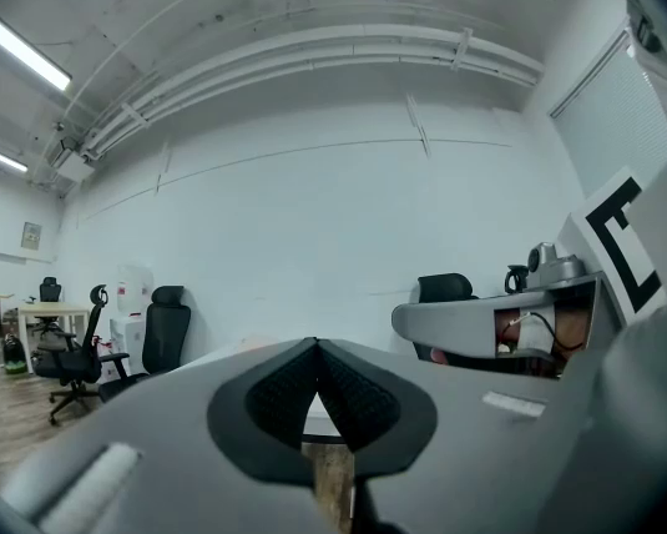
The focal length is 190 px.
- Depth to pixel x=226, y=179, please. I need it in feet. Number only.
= 4.4
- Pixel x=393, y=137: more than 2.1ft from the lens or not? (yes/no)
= Yes.
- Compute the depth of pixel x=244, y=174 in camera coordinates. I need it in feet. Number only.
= 4.4
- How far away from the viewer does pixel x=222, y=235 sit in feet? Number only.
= 4.3
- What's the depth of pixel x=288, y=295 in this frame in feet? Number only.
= 4.0
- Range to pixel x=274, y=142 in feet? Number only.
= 4.4
